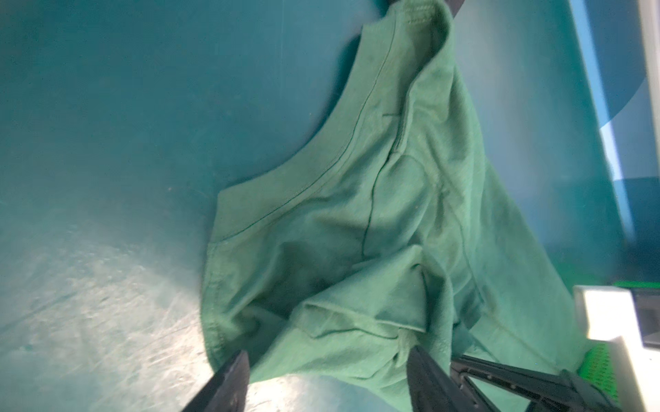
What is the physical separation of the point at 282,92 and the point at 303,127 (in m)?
0.03

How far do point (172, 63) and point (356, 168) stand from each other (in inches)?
5.20

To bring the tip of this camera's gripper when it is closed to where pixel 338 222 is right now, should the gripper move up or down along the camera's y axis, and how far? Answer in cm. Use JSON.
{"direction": "up", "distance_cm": 4.6}

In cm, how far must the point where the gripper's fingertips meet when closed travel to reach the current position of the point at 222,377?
3.8

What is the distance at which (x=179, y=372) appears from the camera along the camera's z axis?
14.6 centimetres

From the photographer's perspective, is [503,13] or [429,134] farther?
[503,13]

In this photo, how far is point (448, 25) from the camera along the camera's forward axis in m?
0.17

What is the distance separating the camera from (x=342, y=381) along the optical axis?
7.99 inches

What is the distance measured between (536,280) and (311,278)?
36.5 cm

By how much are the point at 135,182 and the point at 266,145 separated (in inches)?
2.96

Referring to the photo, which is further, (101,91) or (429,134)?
(429,134)

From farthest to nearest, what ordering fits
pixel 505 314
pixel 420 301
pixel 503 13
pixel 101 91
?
pixel 505 314 → pixel 503 13 → pixel 420 301 → pixel 101 91

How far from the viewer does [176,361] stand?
144 millimetres

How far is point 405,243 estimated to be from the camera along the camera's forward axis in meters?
0.20

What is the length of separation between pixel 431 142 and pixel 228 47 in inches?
6.64

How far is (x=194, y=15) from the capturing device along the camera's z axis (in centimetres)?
13.1

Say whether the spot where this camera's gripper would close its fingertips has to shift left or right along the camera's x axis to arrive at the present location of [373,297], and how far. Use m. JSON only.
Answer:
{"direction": "right", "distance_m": 0.034}

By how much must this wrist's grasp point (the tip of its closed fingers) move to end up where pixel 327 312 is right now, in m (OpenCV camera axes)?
(0.001, 0.005, 0.050)

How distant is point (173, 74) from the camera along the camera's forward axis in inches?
5.10

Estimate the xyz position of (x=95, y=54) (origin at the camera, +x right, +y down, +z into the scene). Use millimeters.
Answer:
(-116, -76, 115)

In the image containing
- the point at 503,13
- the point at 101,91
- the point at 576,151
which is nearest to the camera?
the point at 101,91

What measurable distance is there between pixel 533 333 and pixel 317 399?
1.198 feet

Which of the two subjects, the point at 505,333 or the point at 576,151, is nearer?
the point at 505,333

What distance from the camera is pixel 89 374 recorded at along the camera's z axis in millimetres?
126

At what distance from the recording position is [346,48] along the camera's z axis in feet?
0.57

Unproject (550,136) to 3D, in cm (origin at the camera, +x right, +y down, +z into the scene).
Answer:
(30.8, -10.4, 31.9)

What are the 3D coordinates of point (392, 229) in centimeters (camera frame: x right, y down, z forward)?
(5.6, 1.1, 19.9)
